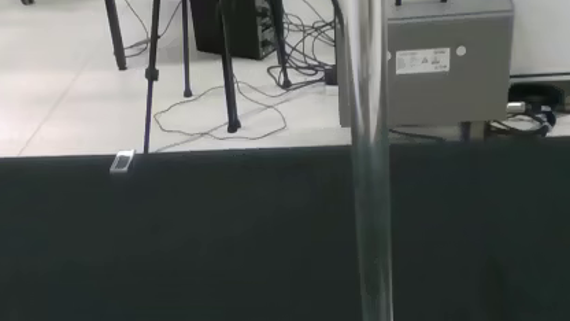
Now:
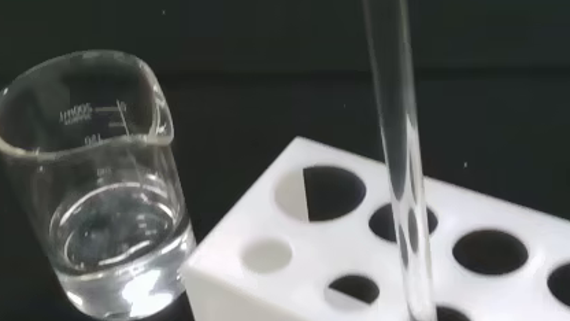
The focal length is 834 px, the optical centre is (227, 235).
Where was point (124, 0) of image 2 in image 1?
[81, 290]
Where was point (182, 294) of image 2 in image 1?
out of view
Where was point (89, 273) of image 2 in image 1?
out of view
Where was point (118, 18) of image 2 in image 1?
[76, 307]
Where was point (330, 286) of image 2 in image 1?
out of view
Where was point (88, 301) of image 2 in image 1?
out of view
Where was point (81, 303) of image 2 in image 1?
out of view
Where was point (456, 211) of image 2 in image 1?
out of view
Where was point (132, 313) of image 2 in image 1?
out of view
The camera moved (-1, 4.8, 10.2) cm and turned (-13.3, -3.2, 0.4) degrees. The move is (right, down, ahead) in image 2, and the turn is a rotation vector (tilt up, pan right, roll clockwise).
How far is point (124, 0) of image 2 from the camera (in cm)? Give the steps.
Same point in image 1: (81, 290)
Lens distortion: small
Without the rotation = (81, 290) rotated by (13.3, 3.2, -0.4) degrees = (127, 96)
Shift in y = 96 - 0 = 96 px
Pixels from centre = 96 - 235 = -139 px
Depth = (focal length × move down - pixels from centre × move ahead) / shift = (834 × 4.8 - (-139) × 10.2) / 96 = (4003.2 - (-1417.8)) / 96 = 5421 / 96 = 56.5 cm
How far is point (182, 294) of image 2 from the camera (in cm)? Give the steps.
Same point in image 1: out of view, so can't triangulate
Estimated depth ≈ 37.9 cm
